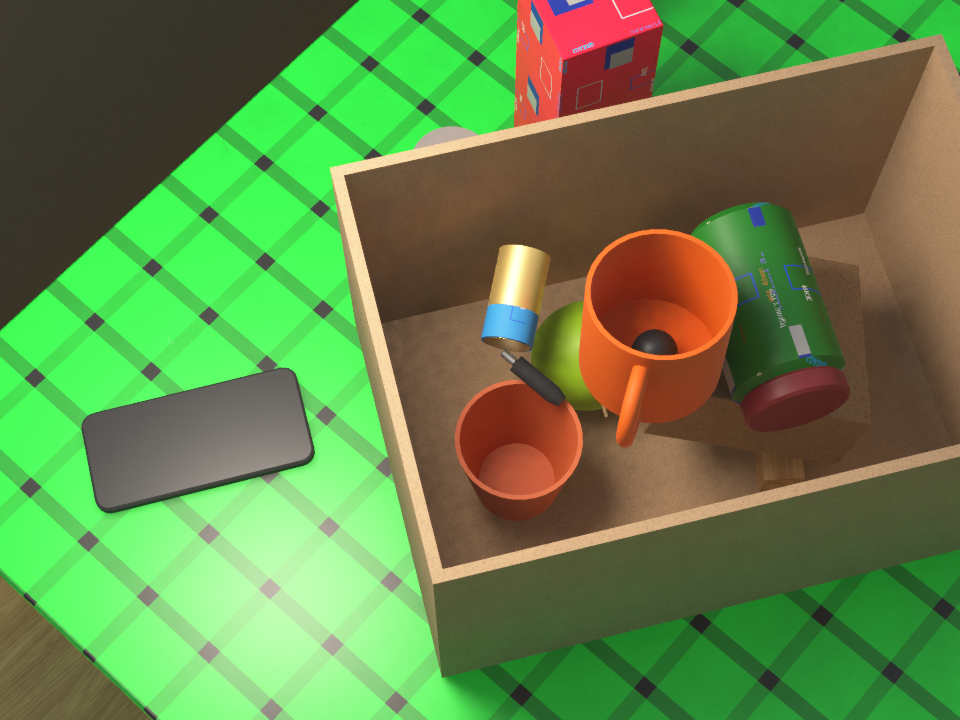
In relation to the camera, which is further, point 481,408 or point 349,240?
point 481,408

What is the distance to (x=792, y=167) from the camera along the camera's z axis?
116.9cm

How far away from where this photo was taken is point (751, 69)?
131.7cm

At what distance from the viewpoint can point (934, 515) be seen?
1.069 metres

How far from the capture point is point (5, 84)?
5.061 ft

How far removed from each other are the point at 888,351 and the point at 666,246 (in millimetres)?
266

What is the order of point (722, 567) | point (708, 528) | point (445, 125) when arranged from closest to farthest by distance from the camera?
point (708, 528)
point (722, 567)
point (445, 125)

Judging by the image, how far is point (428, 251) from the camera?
1149 millimetres

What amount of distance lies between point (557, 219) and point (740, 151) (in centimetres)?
12.6

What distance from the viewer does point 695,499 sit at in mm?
1181

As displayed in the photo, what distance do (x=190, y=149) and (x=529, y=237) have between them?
2.649ft

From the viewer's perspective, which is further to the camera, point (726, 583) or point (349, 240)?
point (726, 583)

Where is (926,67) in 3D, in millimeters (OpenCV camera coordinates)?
(276, -181, 1087)

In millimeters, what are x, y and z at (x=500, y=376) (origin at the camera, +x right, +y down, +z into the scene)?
(14, 11, 1217)

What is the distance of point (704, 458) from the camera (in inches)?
46.96

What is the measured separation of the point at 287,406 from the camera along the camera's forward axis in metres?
1.202

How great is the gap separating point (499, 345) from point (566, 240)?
111mm

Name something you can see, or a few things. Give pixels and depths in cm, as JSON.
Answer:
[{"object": "jar", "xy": [775, 321], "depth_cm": 104.7}, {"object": "cup", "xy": [517, 448], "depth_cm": 119.2}]
